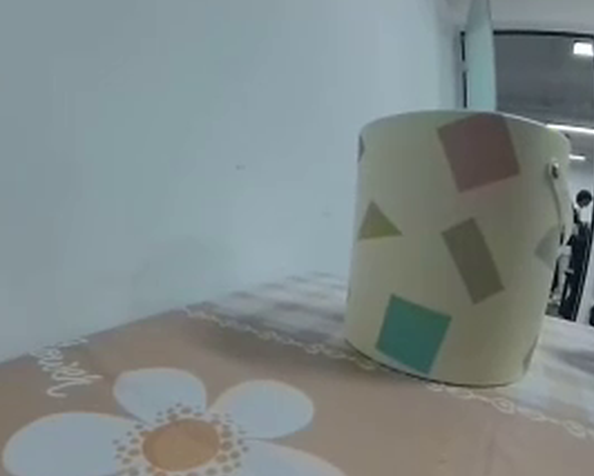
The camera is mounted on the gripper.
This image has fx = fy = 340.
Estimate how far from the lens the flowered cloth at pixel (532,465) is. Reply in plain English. 136 millimetres or so.
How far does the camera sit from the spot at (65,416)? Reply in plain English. The depth is 145 millimetres.
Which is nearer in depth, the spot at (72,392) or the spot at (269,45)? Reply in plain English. The closer one is the spot at (72,392).
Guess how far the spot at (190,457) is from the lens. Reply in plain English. Estimated at 129 millimetres.
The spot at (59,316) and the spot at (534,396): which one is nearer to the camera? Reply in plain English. The spot at (534,396), it seems.
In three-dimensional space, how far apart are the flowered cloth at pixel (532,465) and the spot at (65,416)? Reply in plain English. My estimate is 264 millimetres.
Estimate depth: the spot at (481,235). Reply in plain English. The depth is 218 millimetres.
